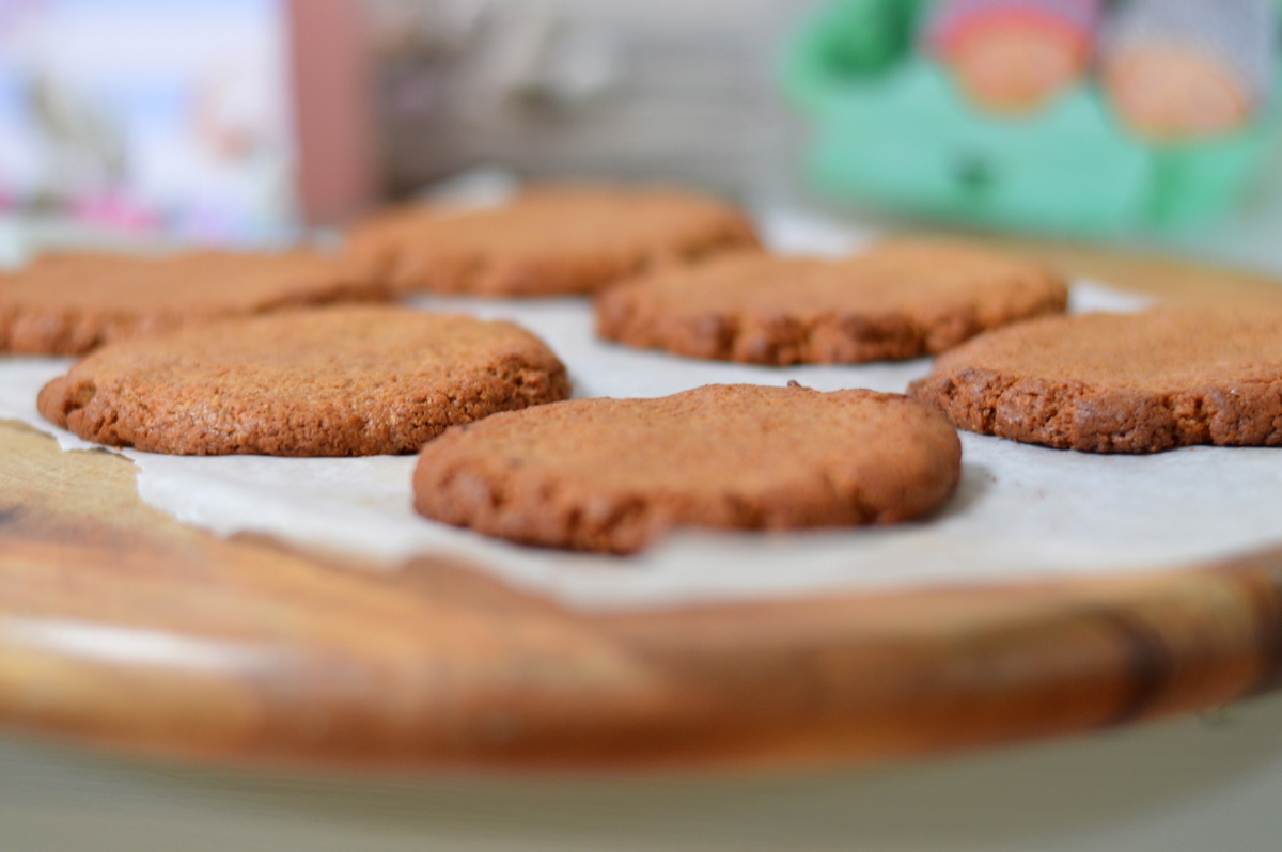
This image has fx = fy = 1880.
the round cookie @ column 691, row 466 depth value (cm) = 25
